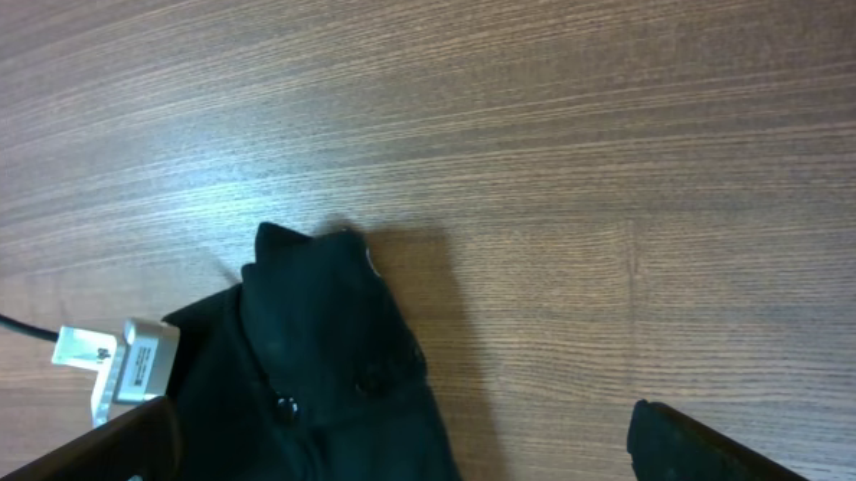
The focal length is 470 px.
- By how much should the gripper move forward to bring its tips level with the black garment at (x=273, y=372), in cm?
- 15.1 cm.
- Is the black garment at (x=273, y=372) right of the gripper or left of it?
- Left.
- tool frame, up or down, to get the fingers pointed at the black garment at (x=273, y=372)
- Down.
